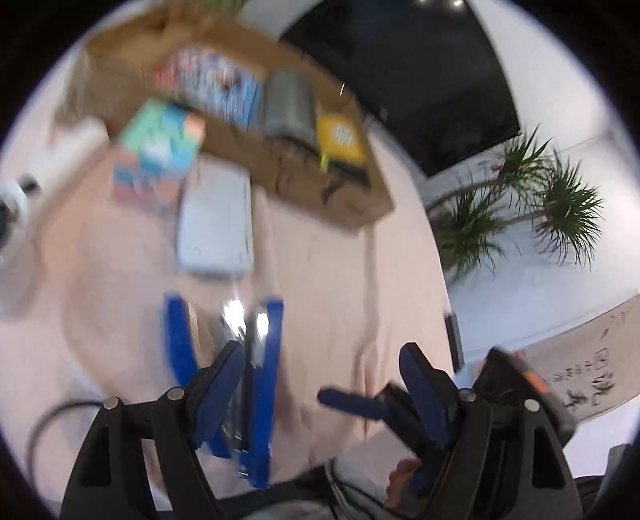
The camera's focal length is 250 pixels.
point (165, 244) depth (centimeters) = 15.8
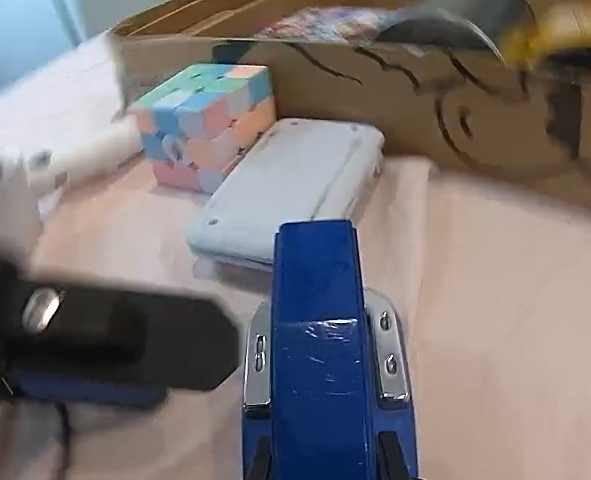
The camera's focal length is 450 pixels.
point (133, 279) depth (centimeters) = 21.8
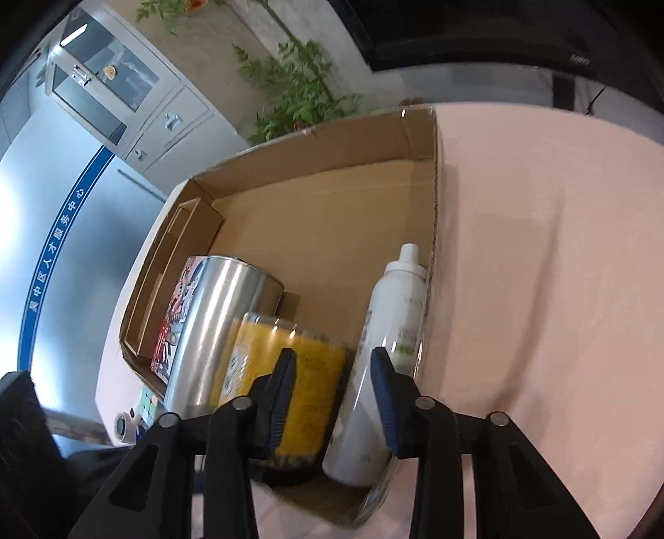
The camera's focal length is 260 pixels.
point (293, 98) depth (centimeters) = 74.1
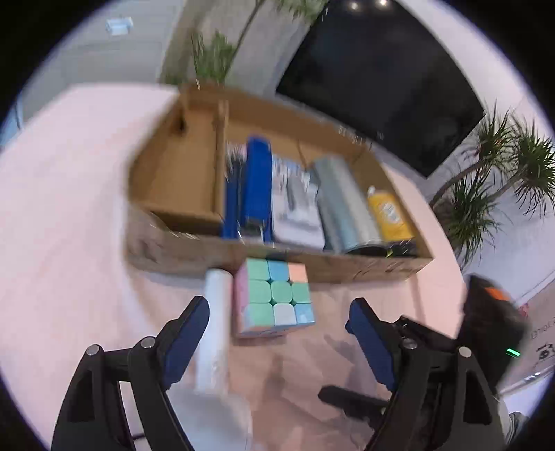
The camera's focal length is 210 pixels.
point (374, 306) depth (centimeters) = 26.9
